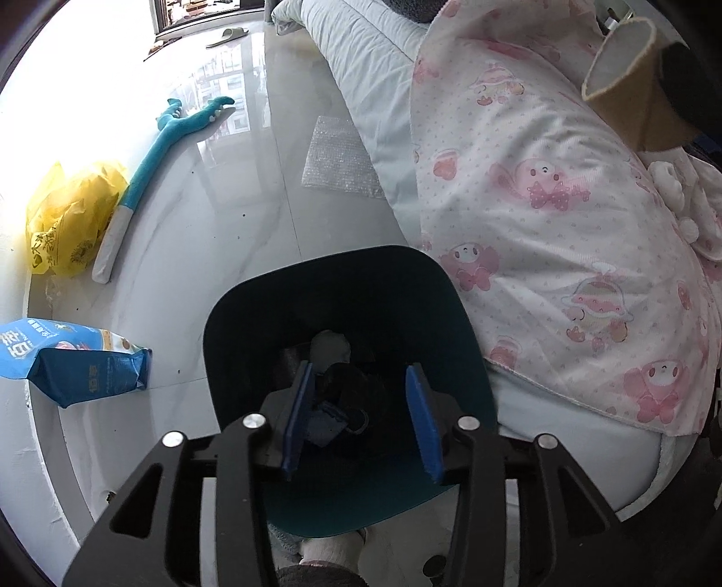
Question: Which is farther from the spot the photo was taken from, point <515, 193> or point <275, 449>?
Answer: Point <515, 193> is farther.

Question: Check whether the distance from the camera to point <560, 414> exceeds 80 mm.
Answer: yes

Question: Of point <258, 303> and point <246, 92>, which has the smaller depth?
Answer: point <258, 303>

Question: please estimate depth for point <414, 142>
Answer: About 262 mm from the camera.

